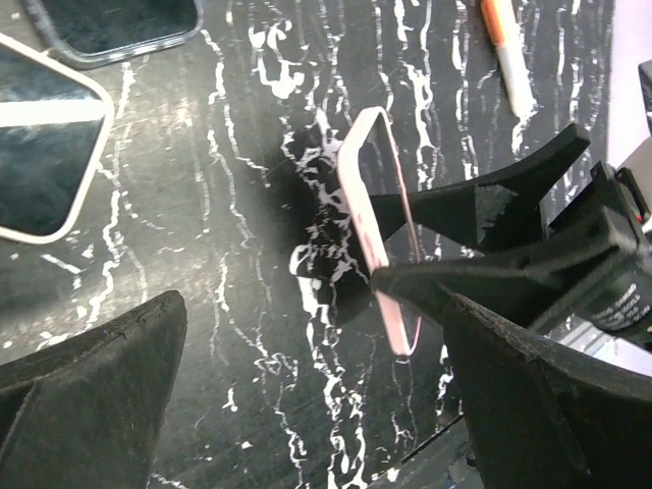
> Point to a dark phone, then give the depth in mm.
(x=115, y=20), 201 millimeters
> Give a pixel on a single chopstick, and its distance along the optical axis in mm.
I can't find the single chopstick in this picture.
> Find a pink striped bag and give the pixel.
I can't tell, because I don't see any pink striped bag.
